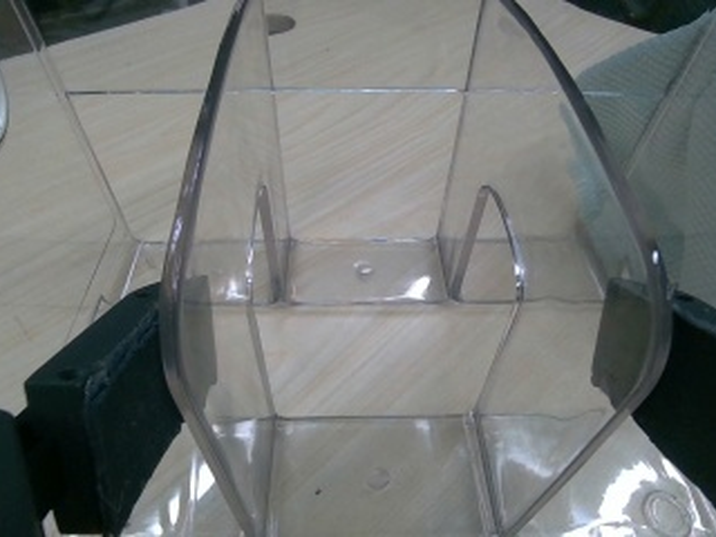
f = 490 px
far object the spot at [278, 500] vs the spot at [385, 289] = spot at [385, 289]
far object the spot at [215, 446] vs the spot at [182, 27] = spot at [182, 27]
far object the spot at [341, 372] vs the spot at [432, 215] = spot at [432, 215]
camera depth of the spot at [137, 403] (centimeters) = 7.2
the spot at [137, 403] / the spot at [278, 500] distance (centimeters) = 12.0
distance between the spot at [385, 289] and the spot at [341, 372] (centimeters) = 5.0
